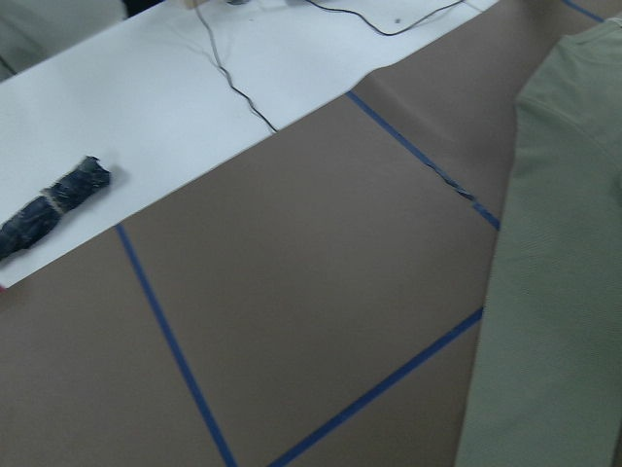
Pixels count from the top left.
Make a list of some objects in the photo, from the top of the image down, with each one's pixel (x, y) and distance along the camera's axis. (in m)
1. dark blue wrapped bundle: [41, 215], 0.761 m
2. green cloth: [546, 388], 0.456 m

